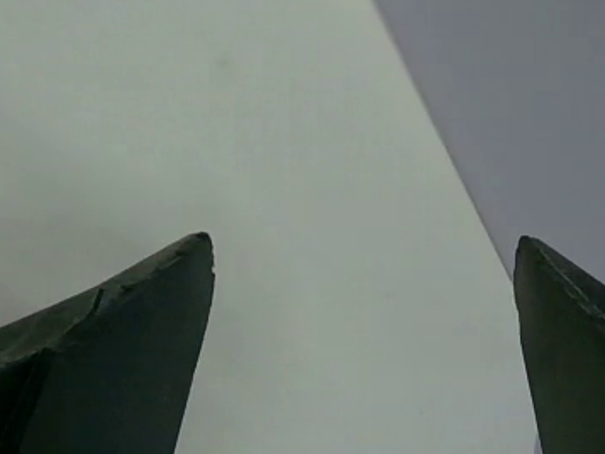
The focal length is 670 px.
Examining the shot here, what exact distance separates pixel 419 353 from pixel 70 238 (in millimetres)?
269

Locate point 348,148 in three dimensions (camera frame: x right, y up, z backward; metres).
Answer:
(0.025, 0.043, -0.363)

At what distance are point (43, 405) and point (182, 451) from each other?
0.597ft

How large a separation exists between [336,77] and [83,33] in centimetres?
16.0

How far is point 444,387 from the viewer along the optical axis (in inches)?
18.11

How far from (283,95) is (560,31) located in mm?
184

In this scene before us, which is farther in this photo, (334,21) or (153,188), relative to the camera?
(334,21)

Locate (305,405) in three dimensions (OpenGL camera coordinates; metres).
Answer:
(0.003, -0.083, -0.321)

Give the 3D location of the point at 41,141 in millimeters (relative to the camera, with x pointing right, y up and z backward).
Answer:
(-78, 26, -211)

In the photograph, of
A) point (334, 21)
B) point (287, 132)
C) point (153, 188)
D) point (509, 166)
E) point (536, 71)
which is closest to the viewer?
point (153, 188)

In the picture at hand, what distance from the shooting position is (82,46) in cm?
22.4

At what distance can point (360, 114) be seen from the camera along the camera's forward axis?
376 mm

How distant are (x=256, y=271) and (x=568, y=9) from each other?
0.779 ft

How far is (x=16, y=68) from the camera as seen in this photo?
204 mm

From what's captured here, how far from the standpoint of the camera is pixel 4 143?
20.1 centimetres

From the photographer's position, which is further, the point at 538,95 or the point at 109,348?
the point at 538,95

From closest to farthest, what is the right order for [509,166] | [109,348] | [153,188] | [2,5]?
[109,348] → [2,5] → [153,188] → [509,166]

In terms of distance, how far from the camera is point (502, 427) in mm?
560

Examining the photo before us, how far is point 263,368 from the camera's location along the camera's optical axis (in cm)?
29.6

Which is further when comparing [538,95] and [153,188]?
[538,95]

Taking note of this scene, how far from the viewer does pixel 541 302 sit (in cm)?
11.8

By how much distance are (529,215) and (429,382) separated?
17.0cm

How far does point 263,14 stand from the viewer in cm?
30.4
